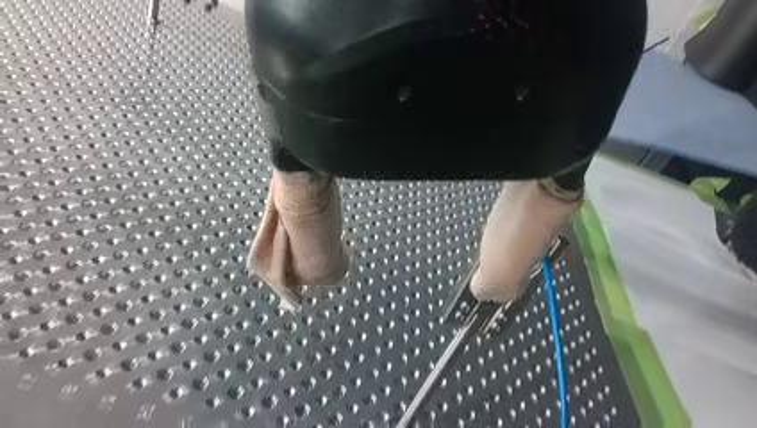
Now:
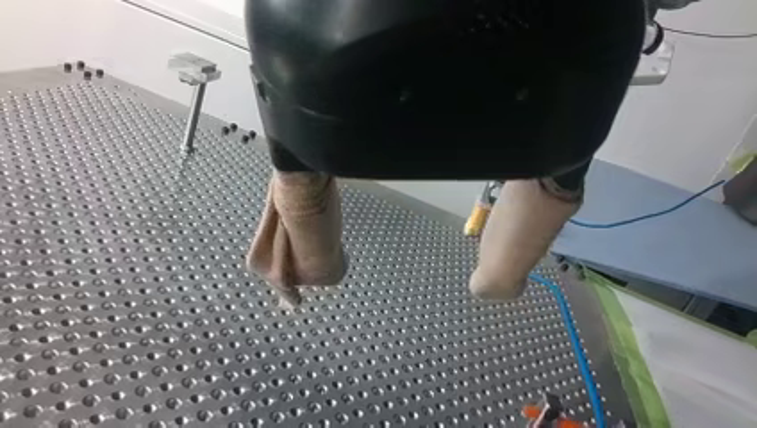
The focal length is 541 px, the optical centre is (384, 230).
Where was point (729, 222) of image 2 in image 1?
[688, 79]
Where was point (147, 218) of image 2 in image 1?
[129, 93]
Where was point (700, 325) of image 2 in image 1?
[655, 178]
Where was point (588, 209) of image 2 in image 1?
hidden
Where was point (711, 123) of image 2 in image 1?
out of view
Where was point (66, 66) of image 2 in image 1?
out of view
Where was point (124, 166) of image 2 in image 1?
[94, 42]
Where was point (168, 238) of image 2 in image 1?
[154, 112]
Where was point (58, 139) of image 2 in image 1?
[22, 16]
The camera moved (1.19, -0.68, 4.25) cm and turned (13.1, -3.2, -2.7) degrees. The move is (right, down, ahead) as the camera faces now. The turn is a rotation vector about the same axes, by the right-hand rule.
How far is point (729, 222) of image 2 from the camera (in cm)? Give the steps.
Same point in image 1: (688, 79)
Lens distortion: small
Corrected for the turn = (688, 79) rotated by (-13.1, 3.2, 2.7) degrees = (722, 219)
Disparity in x = 722 - 729 = -7 px, too small to triangulate
Depth ~ 119.1 cm
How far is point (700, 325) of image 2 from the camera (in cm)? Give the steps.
Same point in image 1: (655, 178)
Lens distortion: small
Corrected for the turn = (655, 178) rotated by (-13.1, 3.2, 2.7) degrees = (695, 317)
Disparity in y = 317 - 325 = -8 px, too small to triangulate
Depth ~ 80.9 cm
